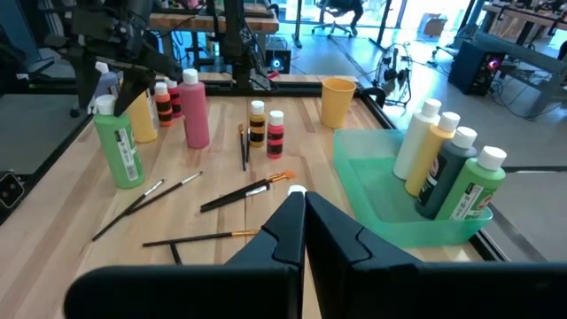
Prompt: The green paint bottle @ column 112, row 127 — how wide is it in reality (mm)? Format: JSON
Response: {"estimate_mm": 48}

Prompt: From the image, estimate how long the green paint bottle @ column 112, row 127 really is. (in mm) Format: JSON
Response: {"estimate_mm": 163}

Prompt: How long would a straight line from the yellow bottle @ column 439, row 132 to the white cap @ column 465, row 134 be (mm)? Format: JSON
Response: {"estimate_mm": 50}

